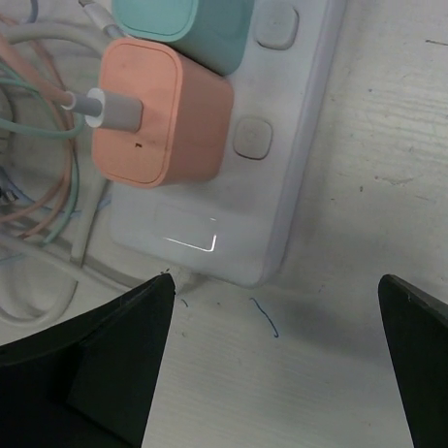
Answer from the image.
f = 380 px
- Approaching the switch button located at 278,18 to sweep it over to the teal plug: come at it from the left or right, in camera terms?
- Right
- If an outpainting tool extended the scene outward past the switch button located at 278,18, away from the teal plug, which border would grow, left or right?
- Right
